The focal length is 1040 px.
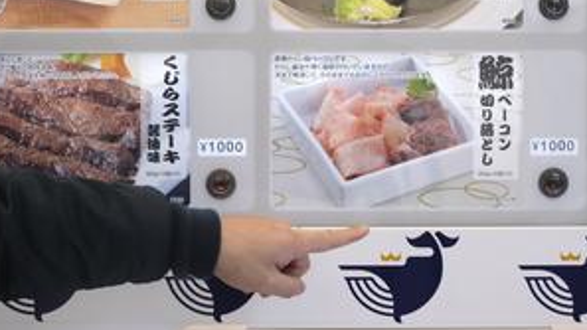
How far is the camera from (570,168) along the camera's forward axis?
1.23m

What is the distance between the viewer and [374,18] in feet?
3.98

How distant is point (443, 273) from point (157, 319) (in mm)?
335

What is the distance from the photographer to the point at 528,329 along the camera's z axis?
3.97ft

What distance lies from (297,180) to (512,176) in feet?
0.82

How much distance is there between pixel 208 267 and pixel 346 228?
163mm

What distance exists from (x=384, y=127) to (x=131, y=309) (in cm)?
36

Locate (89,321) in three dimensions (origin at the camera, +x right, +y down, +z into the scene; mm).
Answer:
(-236, 181, 1201)

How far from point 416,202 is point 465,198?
6 centimetres

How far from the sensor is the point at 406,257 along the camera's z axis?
3.95 feet

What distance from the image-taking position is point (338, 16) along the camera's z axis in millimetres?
1214

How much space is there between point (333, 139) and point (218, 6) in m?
0.20

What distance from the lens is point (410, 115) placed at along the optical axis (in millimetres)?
1214

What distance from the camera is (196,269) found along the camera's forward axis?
1094mm

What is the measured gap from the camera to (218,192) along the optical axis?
3.98 feet

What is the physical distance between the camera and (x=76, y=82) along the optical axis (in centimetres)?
120

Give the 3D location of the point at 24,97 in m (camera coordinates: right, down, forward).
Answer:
(-0.31, -0.08, 1.20)

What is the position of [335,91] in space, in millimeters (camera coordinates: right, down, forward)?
(48, -85, 1211)
